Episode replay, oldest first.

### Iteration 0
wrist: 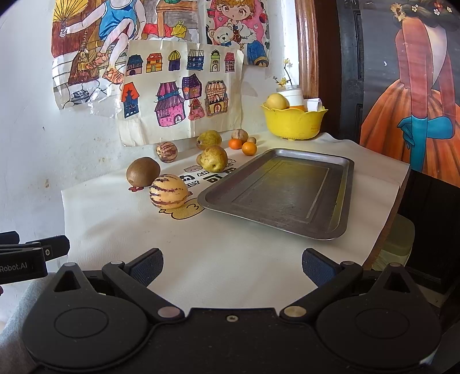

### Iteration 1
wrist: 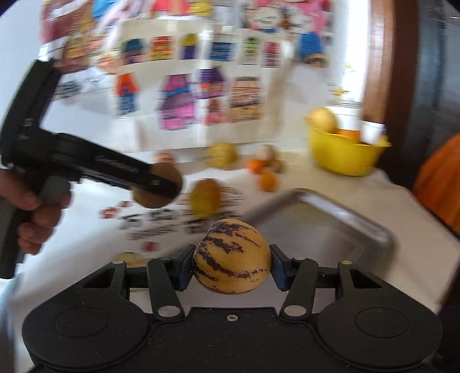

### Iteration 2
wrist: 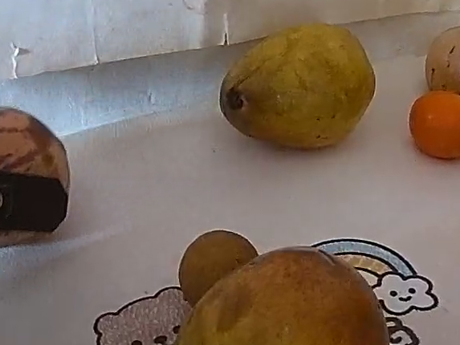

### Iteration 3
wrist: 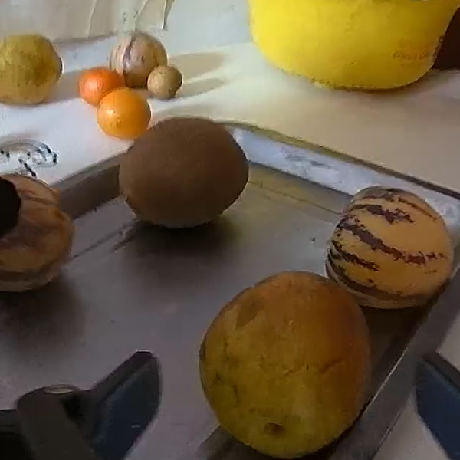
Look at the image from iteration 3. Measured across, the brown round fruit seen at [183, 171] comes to 6.2 centimetres.
